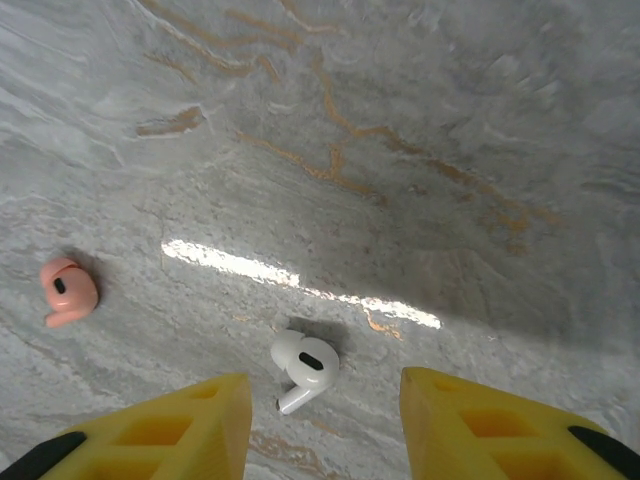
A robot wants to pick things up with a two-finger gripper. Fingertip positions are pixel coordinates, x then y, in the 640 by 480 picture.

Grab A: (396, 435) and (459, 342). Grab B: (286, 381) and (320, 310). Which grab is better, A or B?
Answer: B

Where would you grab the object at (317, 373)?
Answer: [[296, 391], [320, 306]]

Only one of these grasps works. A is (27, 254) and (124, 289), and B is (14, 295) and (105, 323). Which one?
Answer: A

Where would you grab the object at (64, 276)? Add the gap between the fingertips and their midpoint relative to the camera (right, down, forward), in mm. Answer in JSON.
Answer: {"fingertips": [[43, 230], [100, 342]], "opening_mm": 46, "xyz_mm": [-92, 18, 143]}

